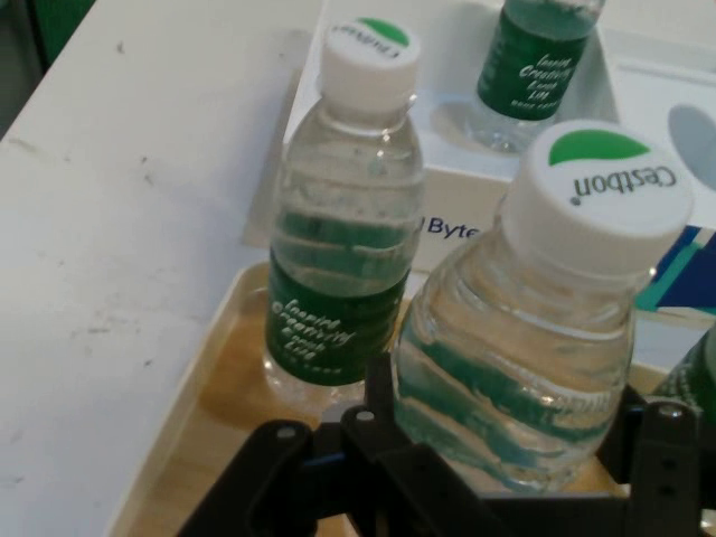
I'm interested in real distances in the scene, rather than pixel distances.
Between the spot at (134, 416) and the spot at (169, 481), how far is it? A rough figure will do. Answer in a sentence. Measured point to point, the spot at (169, 481) and the spot at (134, 416) are 4 cm apart.
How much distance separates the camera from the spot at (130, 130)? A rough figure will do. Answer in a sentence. The spot at (130, 130) is at a depth of 47 cm.
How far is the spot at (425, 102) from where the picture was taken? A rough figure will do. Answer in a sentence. Relative to the camera, the spot at (425, 102) sits at a depth of 53 cm.
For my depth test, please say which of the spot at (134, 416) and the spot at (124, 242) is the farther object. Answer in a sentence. Looking at the spot at (134, 416) and the spot at (124, 242), the one further back is the spot at (124, 242).
